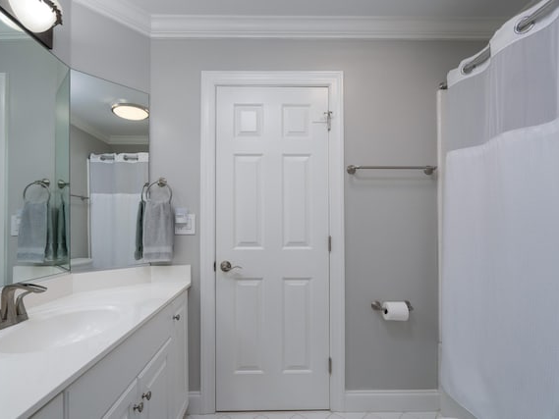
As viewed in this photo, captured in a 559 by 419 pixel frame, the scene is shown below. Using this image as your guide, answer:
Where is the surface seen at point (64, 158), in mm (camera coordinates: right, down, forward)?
(-1099, -260, 1302)

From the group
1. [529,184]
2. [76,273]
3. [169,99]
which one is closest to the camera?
[529,184]

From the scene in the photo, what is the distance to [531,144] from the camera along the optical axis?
106cm

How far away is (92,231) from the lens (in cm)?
142

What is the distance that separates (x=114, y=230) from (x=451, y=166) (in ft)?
6.26

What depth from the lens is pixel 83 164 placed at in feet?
4.54

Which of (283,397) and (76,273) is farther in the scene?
(283,397)

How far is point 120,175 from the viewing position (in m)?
1.51

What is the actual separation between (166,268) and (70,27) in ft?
4.67

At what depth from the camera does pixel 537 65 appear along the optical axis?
1054 mm

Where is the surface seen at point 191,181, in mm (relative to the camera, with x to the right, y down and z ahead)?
(-558, -178, 1635)

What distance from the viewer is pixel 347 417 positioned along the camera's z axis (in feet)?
5.30

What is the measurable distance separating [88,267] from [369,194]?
1699mm

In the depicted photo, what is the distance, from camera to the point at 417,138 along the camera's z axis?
1726mm

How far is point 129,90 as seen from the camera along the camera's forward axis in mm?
1543

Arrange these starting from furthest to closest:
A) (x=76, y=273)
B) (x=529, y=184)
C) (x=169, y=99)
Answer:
1. (x=169, y=99)
2. (x=76, y=273)
3. (x=529, y=184)

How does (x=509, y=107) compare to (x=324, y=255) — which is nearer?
(x=509, y=107)

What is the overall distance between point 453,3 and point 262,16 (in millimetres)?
1123

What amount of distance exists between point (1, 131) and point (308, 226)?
4.96ft

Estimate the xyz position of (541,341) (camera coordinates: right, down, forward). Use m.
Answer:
(0.98, 0.50, 1.03)

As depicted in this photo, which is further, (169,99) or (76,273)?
(169,99)

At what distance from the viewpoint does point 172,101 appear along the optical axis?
1.63 meters

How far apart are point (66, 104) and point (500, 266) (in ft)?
7.22
